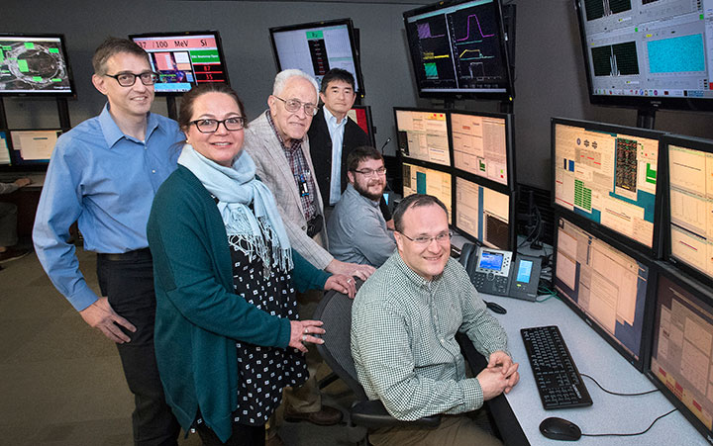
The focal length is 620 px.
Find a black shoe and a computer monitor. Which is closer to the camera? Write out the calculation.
Black shoe: pixel (315, 416), depth: about 263.3 cm
Computer monitor: pixel (606, 288), depth: about 190.2 cm
Depths: 190.2 < 263.3
Closer to the camera: computer monitor
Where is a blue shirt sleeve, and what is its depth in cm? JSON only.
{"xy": [58, 228], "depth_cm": 193.6}
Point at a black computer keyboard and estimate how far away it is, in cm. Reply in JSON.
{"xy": [554, 369], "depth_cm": 178.4}
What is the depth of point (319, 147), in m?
2.937
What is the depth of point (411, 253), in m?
1.835
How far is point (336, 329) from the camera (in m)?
1.835
